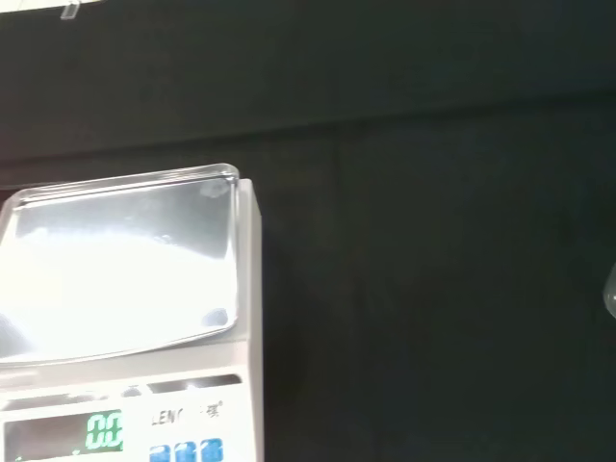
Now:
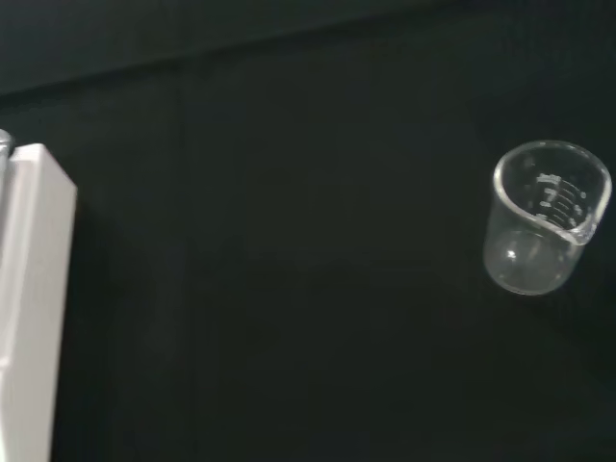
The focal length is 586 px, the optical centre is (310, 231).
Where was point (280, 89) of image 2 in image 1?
[419, 153]
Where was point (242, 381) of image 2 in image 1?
[410, 374]
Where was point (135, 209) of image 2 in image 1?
[308, 237]
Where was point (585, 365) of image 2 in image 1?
out of view
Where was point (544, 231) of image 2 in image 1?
out of view
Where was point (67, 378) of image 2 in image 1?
[267, 361]
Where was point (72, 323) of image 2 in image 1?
[267, 320]
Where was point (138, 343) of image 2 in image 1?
[322, 338]
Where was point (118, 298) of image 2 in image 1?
[302, 304]
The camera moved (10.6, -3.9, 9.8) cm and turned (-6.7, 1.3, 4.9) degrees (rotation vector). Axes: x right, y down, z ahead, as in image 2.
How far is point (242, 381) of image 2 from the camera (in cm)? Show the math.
In image 1: (410, 374)
Lens distortion: small
Without the rotation = (410, 374) rotated by (6.7, -1.3, -4.9) degrees = (403, 295)
Disparity in x = 403 - 242 = 161 px
Pixels from centre = 403 - 310 = 93 px
Depth = (focal length × move right - pixels from centre × move ahead) / disparity = (586 × 10.6 - 93 × 9.8) / 161 = (6211.6 - 911.4) / 161 = 5300.2 / 161 = 32.9 cm
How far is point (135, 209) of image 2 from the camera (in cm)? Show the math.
In image 1: (308, 237)
Lens distortion: small
Without the rotation = (308, 237) rotated by (6.7, -1.3, -4.9) degrees = (292, 169)
Disparity in x = 292 - 135 = 157 px
Pixels from centre = 292 - 310 = -18 px
Depth = (focal length × move right - pixels from centre × move ahead) / disparity = (586 × 10.6 - (-18) × 9.8) / 157 = (6211.6 - (-176.4)) / 157 = 6388 / 157 = 40.7 cm
